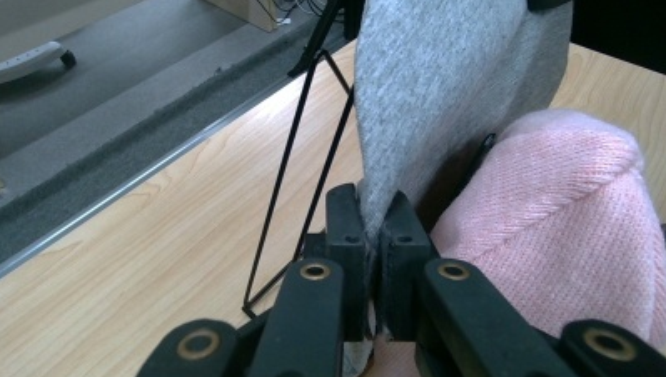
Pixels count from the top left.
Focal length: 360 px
Locate any cloth and estimate the distance from the camera (cm).
=> x=438, y=85, 9.6 cm
How distant is the spot at x=194, y=344 from the spot at x=471, y=157? Reply in plain English.
=> I get 15.7 cm.
